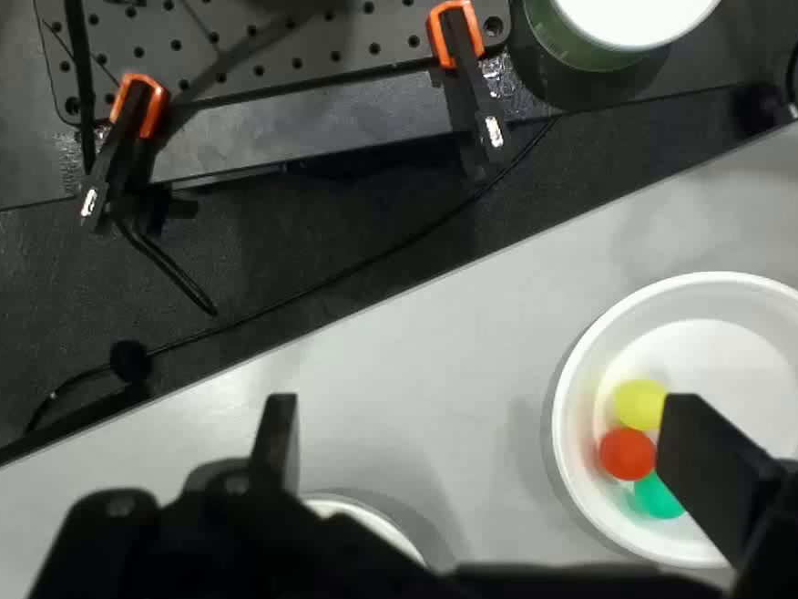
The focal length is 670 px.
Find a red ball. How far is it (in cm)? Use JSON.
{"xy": [624, 448], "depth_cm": 48.5}
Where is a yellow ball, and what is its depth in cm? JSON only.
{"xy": [640, 395], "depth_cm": 48.9}
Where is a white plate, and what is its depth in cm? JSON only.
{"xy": [721, 334], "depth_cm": 50.3}
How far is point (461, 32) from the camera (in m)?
0.475
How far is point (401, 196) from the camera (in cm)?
125.9
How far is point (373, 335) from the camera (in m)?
0.526
